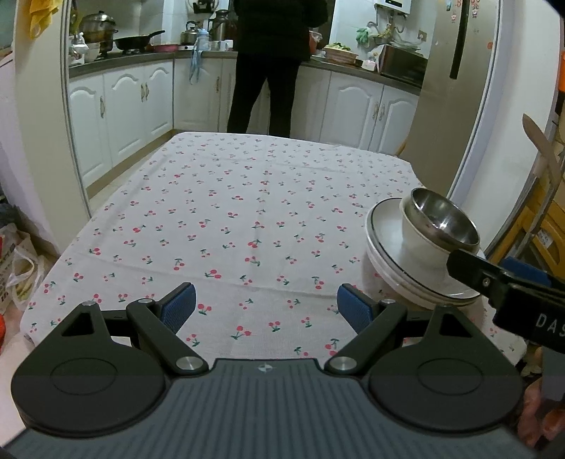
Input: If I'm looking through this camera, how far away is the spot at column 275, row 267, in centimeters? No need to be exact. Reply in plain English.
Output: From the viewpoint of this photo, the spot at column 275, row 267 is 26 centimeters away.
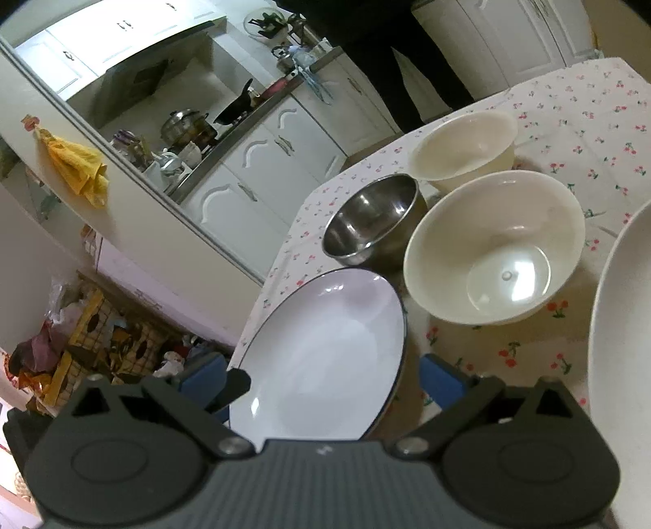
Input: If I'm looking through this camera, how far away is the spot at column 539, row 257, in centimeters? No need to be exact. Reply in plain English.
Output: From the viewpoint of this photo, the spot at column 539, row 257 is 15 centimeters away.
